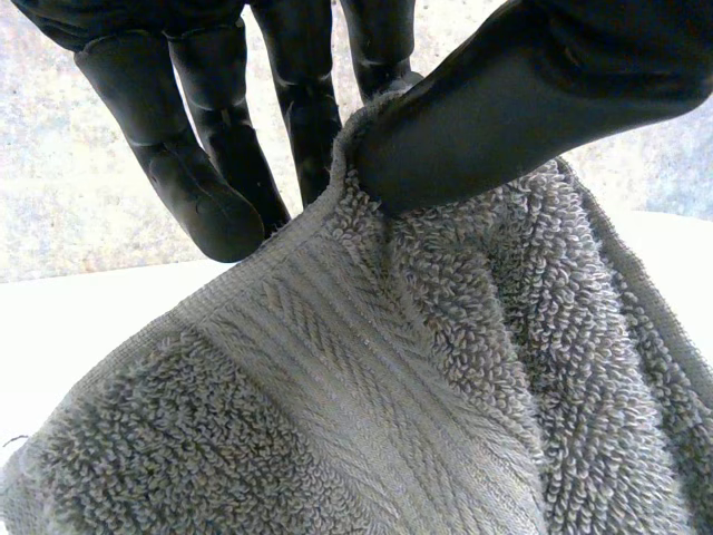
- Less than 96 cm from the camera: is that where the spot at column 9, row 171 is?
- Yep
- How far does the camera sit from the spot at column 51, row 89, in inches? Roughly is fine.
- Looks like 19 in.
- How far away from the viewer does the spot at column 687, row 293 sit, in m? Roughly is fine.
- Roughly 0.46 m.
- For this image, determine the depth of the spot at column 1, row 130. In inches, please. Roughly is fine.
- About 19 in from the camera.
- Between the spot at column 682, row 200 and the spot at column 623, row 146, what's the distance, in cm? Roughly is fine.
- They're about 22 cm apart.
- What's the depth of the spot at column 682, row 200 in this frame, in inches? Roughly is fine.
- Somewhere near 36 in.
